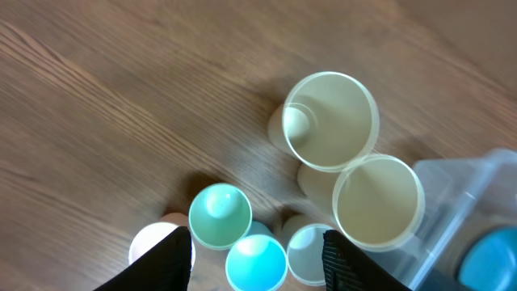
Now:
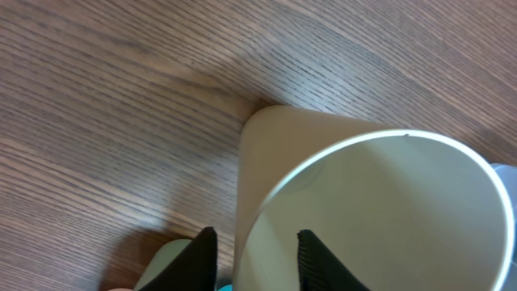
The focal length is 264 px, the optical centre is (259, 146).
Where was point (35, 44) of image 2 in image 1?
[169, 59]
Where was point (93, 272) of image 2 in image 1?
[162, 198]
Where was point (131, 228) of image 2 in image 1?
[193, 171]
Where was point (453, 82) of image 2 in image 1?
[392, 106]
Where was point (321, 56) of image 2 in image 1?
hidden
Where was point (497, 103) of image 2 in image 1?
[419, 122]
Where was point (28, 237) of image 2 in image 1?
[132, 168]
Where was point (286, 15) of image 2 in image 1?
[299, 60]
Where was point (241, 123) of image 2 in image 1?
[270, 114]
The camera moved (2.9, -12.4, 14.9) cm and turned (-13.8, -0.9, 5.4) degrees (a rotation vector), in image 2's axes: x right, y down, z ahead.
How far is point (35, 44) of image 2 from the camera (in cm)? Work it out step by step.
In image 1: (169, 59)
Lens distortion: small
Without the rotation = (169, 59) rotated by (13.8, 0.9, -5.4) degrees = (152, -8)
Shift in x = 152 - 35 = 117 px
Pixels from centre = 152 - 259 = -107 px
Depth = (focal length * move right - pixels from centre * move ahead) / shift = (264 * 2.9 - (-107) * 14.9) / 117 = (765.6 - (-1594.3)) / 117 = 2359.9 / 117 = 20.2 cm
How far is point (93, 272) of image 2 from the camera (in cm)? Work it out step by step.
In image 1: (162, 198)
Lens distortion: small
Without the rotation = (162, 198) rotated by (13.8, 0.9, -5.4) degrees = (171, 142)
Shift in y = 142 - 272 = -130 px
Pixels from centre = 142 - 146 = -4 px
Depth = (focal length * move down - pixels from centre * move ahead) / shift = (264 * (-12.4) - (-4) * 14.9) / (-130) = (-3273.6 - (-59.6)) / (-130) = -3214 / (-130) = 24.7 cm
